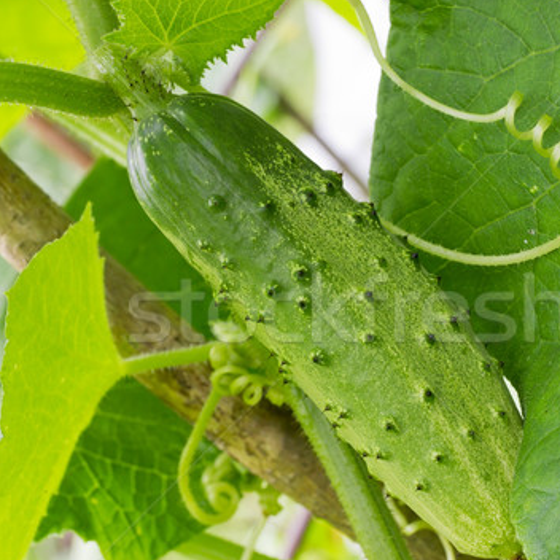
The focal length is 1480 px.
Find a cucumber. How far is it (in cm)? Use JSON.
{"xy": [336, 311], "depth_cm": 25.4}
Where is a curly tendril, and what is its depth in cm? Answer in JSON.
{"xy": [226, 381], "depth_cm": 28.6}
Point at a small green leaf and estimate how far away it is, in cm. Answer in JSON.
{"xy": [126, 481], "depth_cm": 32.5}
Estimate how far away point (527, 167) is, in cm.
26.3
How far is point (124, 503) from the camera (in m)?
0.324
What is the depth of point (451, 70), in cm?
27.1
